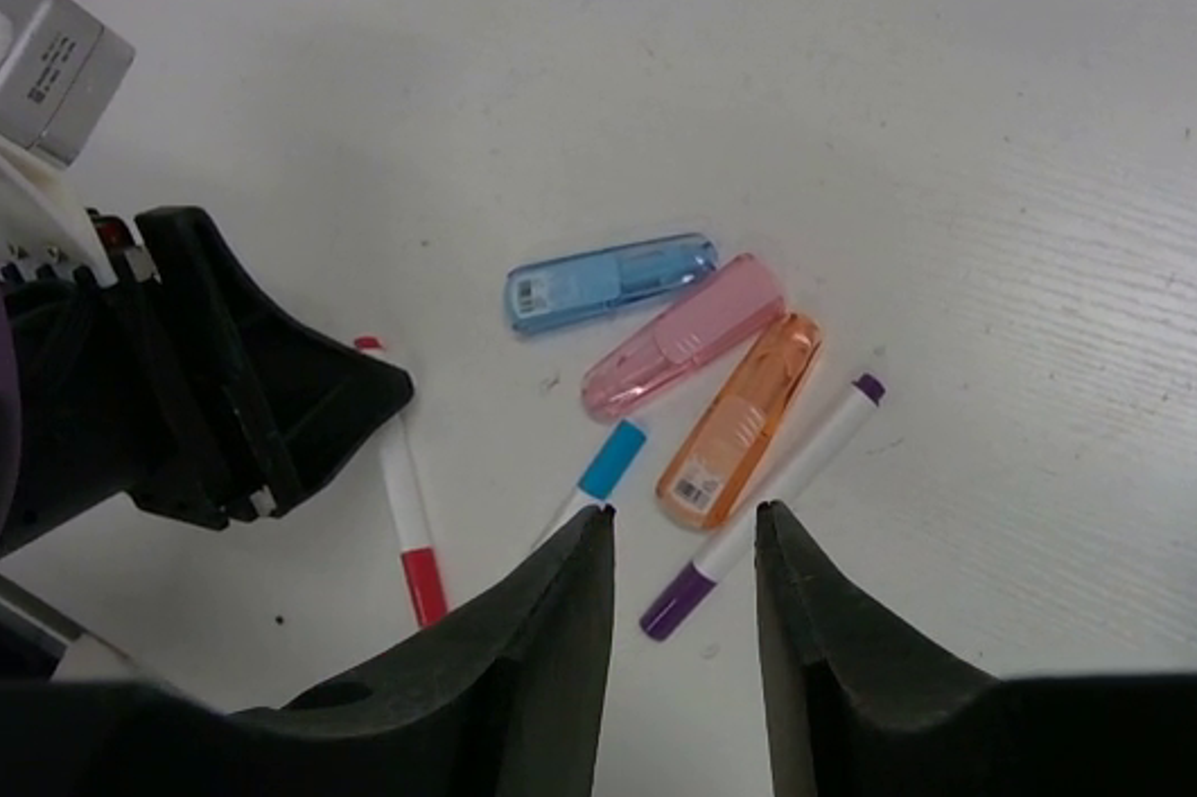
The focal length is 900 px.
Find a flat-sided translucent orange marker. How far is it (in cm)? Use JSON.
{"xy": [719, 457], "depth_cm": 31.9}
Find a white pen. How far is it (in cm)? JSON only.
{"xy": [859, 400], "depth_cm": 31.4}
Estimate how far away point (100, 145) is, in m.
0.433
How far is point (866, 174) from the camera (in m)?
0.334
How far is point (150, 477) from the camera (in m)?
0.272
